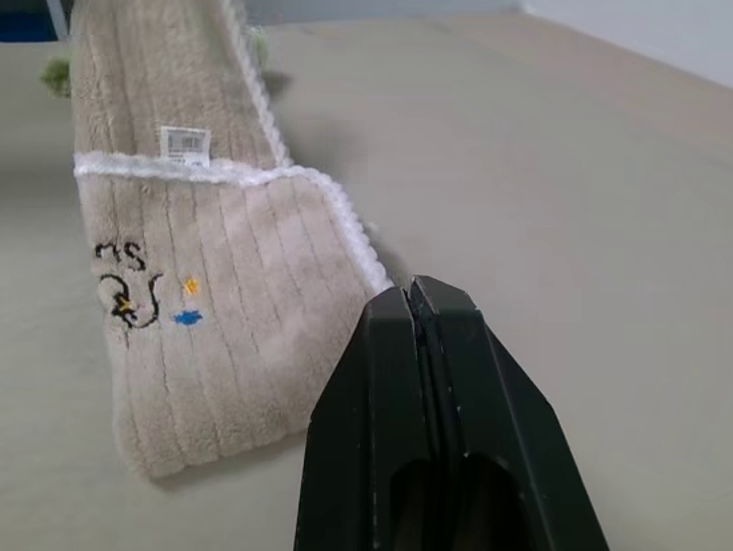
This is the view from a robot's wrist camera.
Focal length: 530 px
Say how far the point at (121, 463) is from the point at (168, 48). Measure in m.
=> 0.195 m.
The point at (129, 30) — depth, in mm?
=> 252 mm.
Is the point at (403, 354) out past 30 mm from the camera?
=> Yes.
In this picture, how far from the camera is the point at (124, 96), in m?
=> 0.251 m.
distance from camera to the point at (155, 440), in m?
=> 0.176 m.
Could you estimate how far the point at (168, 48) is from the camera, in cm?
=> 25.8 cm.
